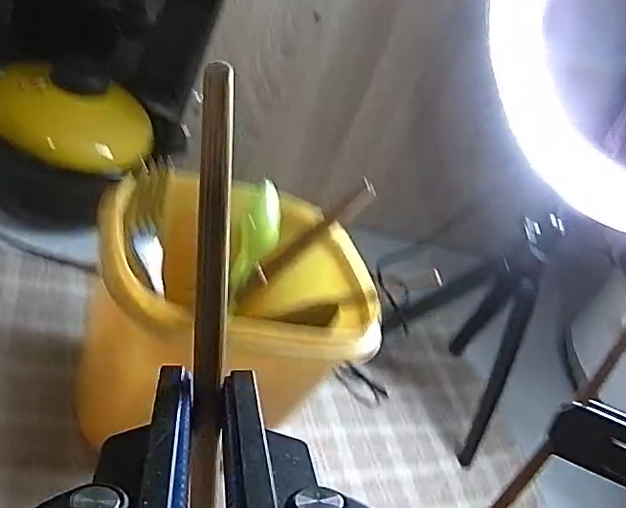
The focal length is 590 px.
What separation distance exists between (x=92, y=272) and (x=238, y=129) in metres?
0.210

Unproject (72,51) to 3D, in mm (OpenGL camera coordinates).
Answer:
(-248, 216, -558)

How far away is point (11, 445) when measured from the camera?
0.936ft

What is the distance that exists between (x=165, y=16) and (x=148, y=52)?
0.145ft

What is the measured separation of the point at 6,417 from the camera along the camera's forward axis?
296 mm

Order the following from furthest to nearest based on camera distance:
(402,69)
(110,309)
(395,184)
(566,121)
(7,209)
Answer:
(395,184), (402,69), (7,209), (566,121), (110,309)

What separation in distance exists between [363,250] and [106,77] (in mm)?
339

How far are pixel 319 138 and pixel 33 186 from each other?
0.977ft

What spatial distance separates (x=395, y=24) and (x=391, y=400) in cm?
35.0

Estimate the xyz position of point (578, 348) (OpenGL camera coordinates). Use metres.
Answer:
(0.315, -0.110, -0.637)

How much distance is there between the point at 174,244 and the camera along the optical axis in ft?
1.088

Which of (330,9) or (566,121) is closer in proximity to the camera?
(566,121)

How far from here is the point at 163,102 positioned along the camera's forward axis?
25.04 inches

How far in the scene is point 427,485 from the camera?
419 mm

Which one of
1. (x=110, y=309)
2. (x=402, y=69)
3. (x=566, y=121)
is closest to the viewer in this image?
(x=110, y=309)

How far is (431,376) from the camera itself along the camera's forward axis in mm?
525

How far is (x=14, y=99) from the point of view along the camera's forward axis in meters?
0.385

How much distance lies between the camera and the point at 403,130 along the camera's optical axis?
2.038 feet

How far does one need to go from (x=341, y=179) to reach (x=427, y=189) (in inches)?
4.61

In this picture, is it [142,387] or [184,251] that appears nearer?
[142,387]

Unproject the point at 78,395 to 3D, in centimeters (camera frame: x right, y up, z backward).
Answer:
(-13.5, -8.5, -32.1)

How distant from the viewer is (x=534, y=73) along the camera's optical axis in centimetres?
35.4
